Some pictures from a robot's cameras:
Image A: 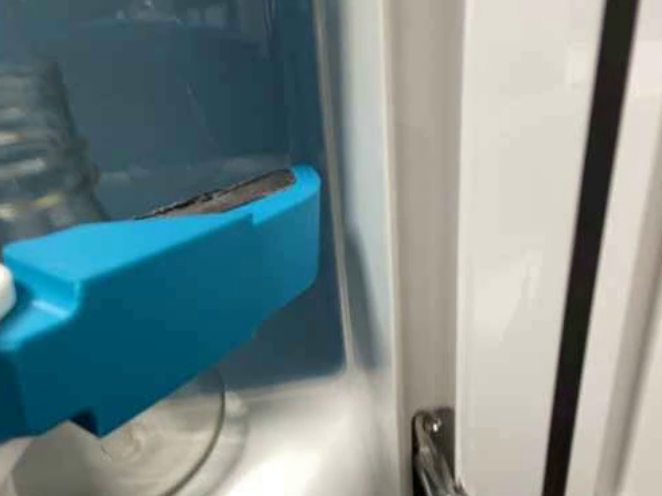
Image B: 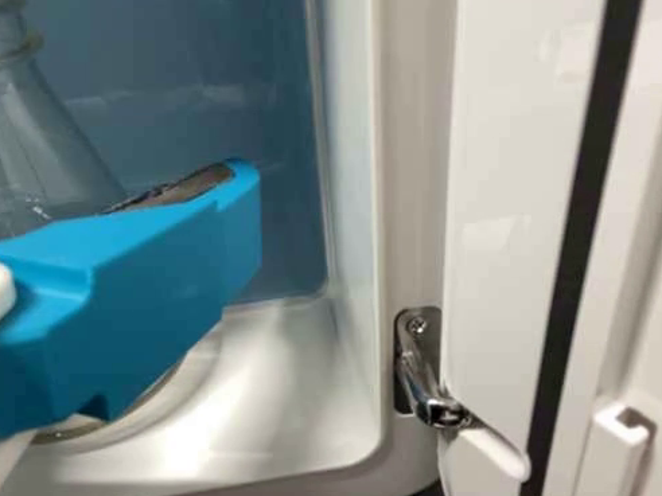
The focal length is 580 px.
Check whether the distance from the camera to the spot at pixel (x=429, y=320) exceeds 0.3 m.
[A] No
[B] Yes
[A]
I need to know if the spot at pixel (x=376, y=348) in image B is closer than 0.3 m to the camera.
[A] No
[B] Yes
[B]
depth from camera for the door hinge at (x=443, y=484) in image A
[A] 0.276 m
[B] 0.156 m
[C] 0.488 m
[B]
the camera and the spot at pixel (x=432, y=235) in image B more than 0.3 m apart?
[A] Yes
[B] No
[B]
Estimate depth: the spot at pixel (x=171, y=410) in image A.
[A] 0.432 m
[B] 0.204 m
[B]
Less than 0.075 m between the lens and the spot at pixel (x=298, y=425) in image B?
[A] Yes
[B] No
[B]
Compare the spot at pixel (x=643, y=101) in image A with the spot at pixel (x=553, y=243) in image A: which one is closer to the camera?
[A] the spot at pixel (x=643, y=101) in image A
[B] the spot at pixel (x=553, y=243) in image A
[A]
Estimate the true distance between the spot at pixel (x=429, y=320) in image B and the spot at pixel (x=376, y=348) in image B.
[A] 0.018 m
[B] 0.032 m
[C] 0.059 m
[A]
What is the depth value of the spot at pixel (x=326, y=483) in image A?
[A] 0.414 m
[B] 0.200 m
[B]
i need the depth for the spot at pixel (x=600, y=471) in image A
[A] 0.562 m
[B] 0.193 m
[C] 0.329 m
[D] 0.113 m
[D]
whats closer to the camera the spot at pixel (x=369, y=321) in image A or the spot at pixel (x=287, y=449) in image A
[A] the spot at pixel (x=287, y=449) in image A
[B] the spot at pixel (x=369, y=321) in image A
[B]
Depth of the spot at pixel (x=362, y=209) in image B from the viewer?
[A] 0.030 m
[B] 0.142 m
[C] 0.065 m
[B]
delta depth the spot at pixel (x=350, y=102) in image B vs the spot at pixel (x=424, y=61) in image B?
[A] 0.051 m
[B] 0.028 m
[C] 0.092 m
[B]
